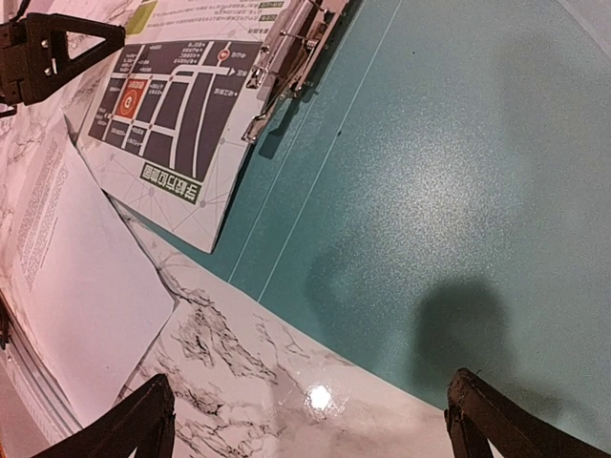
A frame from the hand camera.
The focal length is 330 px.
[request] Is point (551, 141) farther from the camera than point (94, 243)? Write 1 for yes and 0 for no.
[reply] 0
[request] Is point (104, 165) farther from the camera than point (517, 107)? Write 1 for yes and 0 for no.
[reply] 1
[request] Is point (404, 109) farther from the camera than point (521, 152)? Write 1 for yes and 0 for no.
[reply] 1
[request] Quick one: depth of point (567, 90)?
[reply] Approximately 11.5 centimeters
